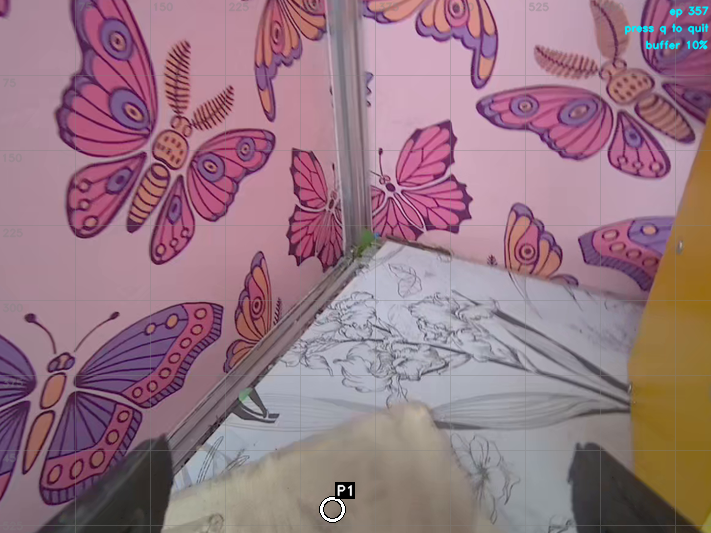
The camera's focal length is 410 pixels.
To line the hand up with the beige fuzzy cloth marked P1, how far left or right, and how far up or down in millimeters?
22 mm to the left and 196 mm down, then it's aligned.
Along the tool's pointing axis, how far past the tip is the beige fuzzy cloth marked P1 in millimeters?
111 mm from the fingertips.
